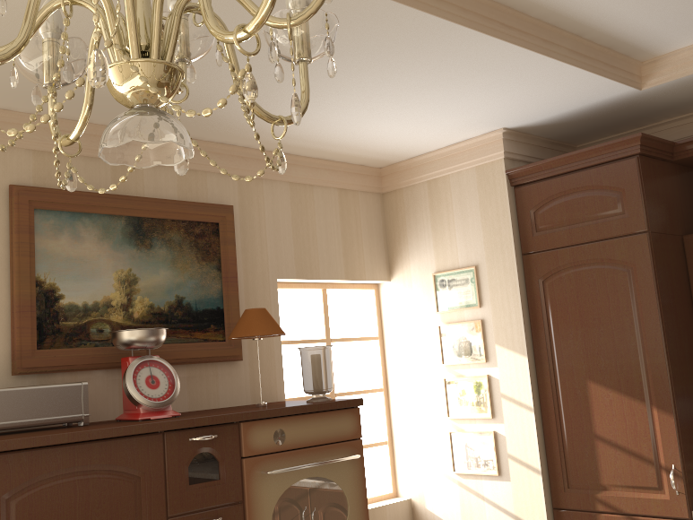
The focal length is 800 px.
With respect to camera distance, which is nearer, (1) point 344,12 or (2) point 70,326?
(1) point 344,12

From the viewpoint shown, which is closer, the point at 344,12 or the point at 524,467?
the point at 344,12

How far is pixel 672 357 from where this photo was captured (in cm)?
319

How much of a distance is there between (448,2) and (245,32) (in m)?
1.86

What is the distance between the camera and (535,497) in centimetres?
353

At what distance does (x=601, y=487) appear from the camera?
3358mm

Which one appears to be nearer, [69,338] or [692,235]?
[69,338]

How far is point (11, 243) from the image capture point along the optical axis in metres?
2.82

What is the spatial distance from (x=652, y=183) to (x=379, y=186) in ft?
4.64

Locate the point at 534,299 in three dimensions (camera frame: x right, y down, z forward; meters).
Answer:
(0.84, 0.18, 3.60)

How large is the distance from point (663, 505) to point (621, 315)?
2.45 feet

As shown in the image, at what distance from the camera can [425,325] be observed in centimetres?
401

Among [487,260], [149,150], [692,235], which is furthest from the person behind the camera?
[487,260]

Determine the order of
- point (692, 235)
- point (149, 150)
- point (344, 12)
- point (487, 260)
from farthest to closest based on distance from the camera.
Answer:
point (487, 260)
point (692, 235)
point (344, 12)
point (149, 150)

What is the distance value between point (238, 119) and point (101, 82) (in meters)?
2.57

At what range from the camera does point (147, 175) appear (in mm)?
3275

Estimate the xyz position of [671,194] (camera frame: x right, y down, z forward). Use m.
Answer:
(1.38, -0.28, 3.43)

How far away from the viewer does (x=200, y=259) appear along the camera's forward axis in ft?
11.1

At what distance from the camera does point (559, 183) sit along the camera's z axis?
3.52 metres

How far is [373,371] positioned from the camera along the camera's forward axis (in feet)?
14.0

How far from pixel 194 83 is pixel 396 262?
5.68 ft

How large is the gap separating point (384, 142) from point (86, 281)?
1509 mm

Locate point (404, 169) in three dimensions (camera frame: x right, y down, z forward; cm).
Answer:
(30, -47, 411)
